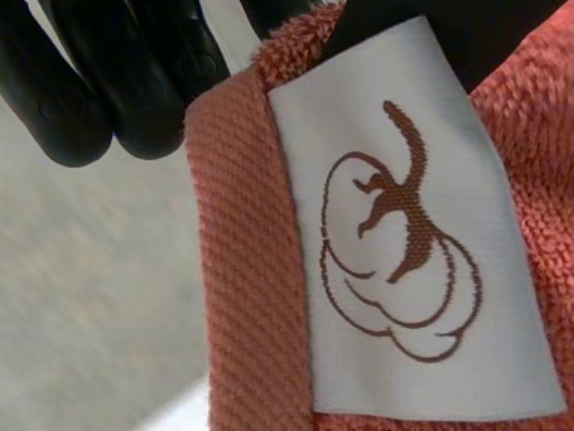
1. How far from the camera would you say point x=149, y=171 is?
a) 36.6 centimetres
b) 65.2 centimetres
b
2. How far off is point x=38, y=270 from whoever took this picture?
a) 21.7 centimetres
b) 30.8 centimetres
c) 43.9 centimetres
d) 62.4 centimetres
d
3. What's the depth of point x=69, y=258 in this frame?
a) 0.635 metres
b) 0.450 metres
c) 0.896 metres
a
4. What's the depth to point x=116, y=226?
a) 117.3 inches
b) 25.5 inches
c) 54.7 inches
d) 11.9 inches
b
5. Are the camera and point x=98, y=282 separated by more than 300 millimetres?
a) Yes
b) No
a
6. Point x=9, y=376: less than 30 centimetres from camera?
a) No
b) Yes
a
